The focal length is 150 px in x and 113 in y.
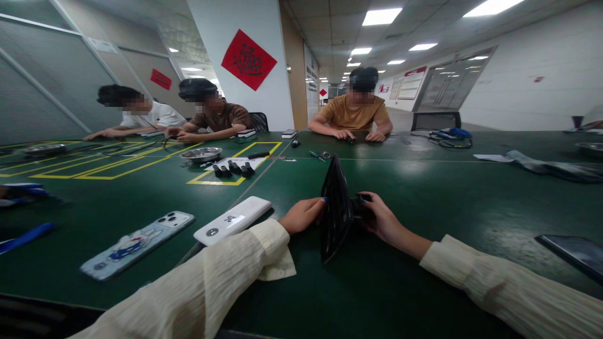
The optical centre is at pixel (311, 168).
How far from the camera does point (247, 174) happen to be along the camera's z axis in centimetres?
54.4

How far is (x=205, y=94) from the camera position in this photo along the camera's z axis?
3.345 ft

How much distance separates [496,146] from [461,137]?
0.173 m

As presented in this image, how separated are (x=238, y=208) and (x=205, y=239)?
0.090 metres

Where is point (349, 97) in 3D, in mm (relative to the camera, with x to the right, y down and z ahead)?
(289, -730, 1129)

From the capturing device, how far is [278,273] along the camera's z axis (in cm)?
22.7

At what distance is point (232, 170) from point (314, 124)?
0.778 meters

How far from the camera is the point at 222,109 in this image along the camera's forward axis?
1210 millimetres

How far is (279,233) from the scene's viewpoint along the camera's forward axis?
248 mm

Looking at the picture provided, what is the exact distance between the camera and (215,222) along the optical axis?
0.303m

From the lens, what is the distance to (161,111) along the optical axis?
1527 millimetres

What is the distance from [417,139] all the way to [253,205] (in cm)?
110.2

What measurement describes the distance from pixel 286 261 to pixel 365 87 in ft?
3.895

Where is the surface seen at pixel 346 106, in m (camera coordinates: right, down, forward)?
(0.276, -0.664, 1.179)

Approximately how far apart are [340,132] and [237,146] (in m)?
0.659

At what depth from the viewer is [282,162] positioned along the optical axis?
0.656m

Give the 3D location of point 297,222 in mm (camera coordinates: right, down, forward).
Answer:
(-27, 131, 268)

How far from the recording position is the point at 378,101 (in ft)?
3.768
